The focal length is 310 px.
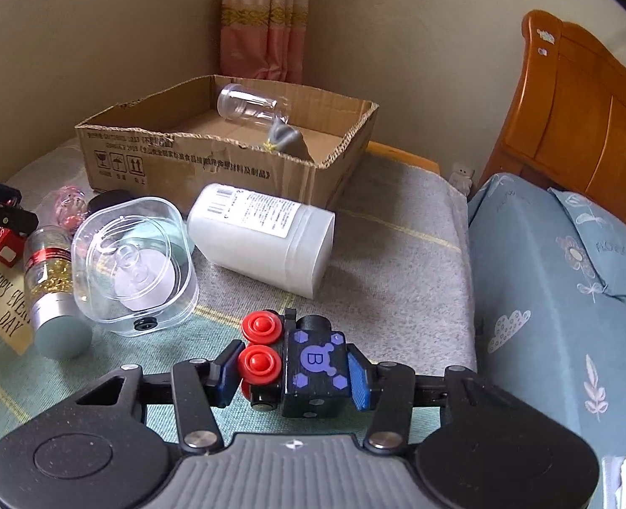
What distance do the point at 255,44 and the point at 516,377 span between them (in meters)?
0.950

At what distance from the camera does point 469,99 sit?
0.894m

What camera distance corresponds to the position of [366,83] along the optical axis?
3.202 feet

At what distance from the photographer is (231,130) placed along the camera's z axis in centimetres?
37.3

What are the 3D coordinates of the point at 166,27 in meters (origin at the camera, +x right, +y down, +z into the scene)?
(-0.325, -0.537, 0.526)

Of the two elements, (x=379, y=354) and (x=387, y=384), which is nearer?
(x=387, y=384)

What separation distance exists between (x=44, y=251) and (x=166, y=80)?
0.664m

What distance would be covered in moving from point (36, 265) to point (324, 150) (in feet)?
1.057

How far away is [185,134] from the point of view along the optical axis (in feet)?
0.658

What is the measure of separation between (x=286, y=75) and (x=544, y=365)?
0.931 metres

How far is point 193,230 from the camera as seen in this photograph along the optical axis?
0.587ft

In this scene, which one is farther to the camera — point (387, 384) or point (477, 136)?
point (477, 136)

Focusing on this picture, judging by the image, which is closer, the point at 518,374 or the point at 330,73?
the point at 518,374

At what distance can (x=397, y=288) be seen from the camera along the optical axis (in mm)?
233

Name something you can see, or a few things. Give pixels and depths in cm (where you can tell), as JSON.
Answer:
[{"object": "open cardboard box", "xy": [204, 164], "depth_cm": 21.2}, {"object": "clear plastic jar", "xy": [254, 105]}, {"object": "clear square container", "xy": [136, 261]}, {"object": "black toy block", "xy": [313, 366], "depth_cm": 11.6}, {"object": "grey figurine", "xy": [287, 137], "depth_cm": 23.8}, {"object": "white bottle", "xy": [262, 239], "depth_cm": 16.9}]

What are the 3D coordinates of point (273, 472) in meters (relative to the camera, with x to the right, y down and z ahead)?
(-0.006, 0.038, 0.045)

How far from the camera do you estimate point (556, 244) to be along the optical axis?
57.5cm

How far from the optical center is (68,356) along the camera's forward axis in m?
0.138
